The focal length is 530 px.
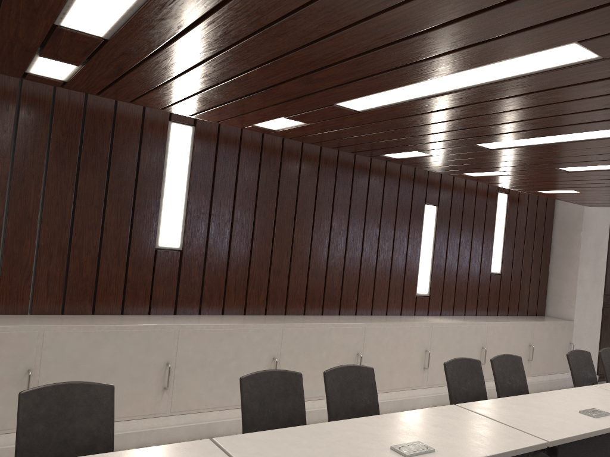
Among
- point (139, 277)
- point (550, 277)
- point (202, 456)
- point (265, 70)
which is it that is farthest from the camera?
point (550, 277)

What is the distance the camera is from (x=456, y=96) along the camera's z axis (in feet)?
9.05

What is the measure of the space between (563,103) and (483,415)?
171cm

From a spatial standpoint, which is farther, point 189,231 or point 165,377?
point 189,231

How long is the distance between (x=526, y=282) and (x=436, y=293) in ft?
5.88

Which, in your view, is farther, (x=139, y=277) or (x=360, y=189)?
(x=360, y=189)

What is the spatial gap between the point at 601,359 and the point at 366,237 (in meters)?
2.42

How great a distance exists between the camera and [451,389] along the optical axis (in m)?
3.48

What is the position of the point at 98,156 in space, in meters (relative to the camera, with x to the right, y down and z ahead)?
(-1.58, -0.55, 4.05)

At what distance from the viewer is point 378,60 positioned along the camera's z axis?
2347 millimetres

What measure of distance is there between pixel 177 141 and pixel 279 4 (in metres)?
2.72

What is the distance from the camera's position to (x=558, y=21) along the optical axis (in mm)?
1794

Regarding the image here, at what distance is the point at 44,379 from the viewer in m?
3.53

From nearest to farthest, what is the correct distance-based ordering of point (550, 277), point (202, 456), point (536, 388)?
point (202, 456) → point (536, 388) → point (550, 277)

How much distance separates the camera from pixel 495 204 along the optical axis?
6.80 meters

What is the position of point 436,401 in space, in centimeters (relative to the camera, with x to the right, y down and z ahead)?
(142, 186, 567)

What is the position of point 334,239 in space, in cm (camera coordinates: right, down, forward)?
(30, 11, 536)

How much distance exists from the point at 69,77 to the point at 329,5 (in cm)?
203

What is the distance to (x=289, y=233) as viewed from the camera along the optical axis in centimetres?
506

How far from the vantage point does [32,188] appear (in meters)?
3.81

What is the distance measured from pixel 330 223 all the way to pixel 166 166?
178 centimetres

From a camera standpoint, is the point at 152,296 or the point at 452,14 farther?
the point at 152,296

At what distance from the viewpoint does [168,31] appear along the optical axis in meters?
2.25
